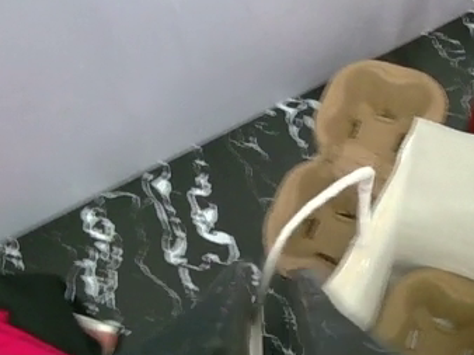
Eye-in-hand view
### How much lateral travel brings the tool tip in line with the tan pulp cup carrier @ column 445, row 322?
For the fingers to line up with the tan pulp cup carrier @ column 445, row 322, the hand should shift 140 millimeters to the right.

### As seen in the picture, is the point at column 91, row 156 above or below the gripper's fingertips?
In the picture, the point at column 91, row 156 is above the gripper's fingertips.

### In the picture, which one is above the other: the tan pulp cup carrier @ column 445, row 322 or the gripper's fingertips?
The gripper's fingertips appear above the tan pulp cup carrier @ column 445, row 322 in the picture.

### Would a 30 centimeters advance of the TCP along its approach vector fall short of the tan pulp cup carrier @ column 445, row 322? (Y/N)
N

